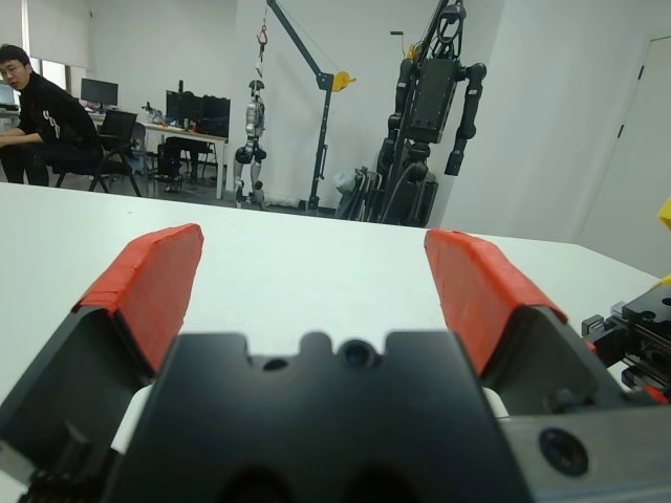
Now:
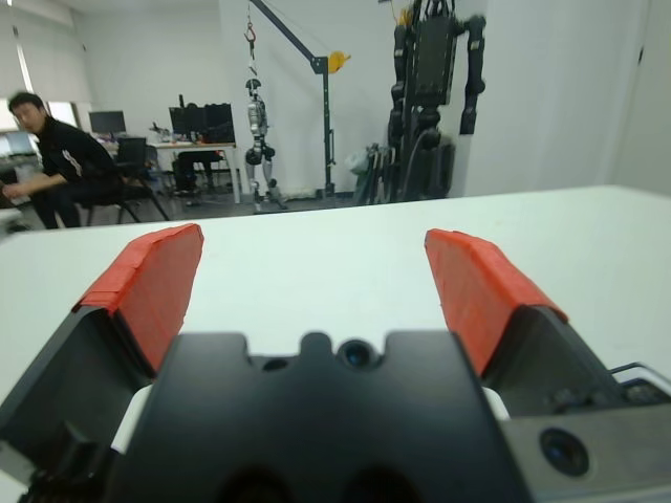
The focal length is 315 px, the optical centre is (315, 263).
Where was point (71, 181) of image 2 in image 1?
[48, 142]
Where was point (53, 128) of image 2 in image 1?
[38, 87]
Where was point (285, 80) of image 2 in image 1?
[289, 88]
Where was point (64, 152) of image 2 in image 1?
[45, 112]
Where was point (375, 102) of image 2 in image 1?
[370, 128]
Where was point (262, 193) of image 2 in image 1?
[245, 193]
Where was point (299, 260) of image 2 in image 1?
[275, 259]
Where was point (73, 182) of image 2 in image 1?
[50, 144]
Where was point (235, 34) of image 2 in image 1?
[247, 33]
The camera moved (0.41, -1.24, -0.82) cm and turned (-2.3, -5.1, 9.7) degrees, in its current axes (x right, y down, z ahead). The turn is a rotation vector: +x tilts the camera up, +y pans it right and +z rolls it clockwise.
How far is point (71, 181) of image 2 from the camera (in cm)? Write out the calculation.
Same point in image 1: (48, 142)
Lens distortion: small
With the camera's turn undone = (48, 142) rotated by (2.3, 5.1, -9.7) degrees = (74, 178)
Shift in x = 74 - 71 = 3 px, too small to triangulate
Depth: about 194.4 cm
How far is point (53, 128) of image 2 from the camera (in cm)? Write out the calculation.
Same point in image 1: (38, 87)
Lens distortion: too large to triangulate
Depth: about 184.0 cm
